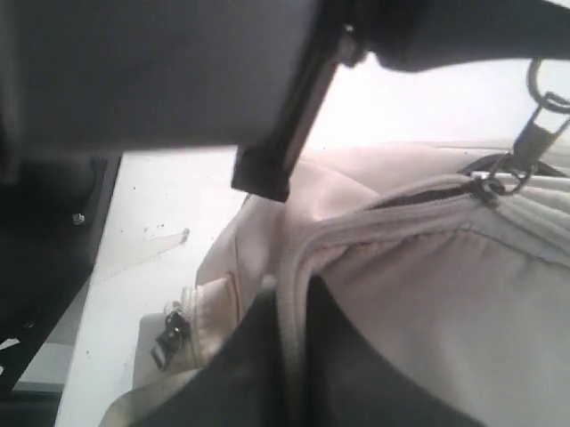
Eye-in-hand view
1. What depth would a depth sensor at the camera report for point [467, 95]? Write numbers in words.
twenty inches
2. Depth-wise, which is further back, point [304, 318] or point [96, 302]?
point [96, 302]
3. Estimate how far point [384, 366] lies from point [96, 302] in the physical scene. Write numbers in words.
thirteen inches
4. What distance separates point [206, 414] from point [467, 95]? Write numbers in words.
twenty-one inches
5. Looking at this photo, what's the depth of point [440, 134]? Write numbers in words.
nineteen inches
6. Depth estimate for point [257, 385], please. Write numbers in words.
three inches
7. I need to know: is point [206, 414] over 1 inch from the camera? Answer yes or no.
yes
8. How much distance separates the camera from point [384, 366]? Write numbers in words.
three inches
